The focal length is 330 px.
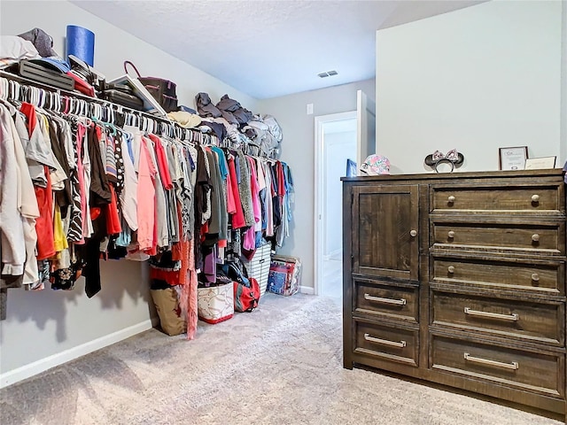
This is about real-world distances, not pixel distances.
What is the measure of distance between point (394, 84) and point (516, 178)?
117 cm

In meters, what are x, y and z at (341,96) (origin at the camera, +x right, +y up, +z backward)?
(0.65, 1.30, -3.68)

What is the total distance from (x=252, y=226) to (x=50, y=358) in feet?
5.63

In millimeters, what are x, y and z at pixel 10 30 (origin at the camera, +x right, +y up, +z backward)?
(-1598, 1064, -1928)

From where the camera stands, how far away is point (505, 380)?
1725 mm

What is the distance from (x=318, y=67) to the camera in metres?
3.23

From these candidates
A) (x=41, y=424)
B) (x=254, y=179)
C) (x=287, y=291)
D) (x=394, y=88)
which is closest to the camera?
(x=41, y=424)

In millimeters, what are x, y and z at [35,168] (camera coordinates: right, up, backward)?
(-1098, 194, -1462)

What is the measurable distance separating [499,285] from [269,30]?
2322 mm

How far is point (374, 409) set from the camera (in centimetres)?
170

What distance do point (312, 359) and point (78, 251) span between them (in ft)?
5.24

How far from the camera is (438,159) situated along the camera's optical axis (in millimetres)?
2273

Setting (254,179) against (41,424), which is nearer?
(41,424)

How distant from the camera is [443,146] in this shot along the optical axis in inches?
91.4

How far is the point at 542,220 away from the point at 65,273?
2455 millimetres

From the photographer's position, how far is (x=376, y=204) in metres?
2.03

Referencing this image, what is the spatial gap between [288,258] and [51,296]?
241 centimetres

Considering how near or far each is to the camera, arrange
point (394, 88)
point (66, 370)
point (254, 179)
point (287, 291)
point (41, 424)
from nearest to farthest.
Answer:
point (41, 424) < point (66, 370) < point (394, 88) < point (254, 179) < point (287, 291)

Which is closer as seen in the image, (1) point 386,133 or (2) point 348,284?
(2) point 348,284

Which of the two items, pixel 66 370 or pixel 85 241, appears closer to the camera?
pixel 85 241

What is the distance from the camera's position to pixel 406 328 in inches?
77.1

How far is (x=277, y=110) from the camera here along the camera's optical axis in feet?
13.4

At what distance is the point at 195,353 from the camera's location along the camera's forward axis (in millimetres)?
2328
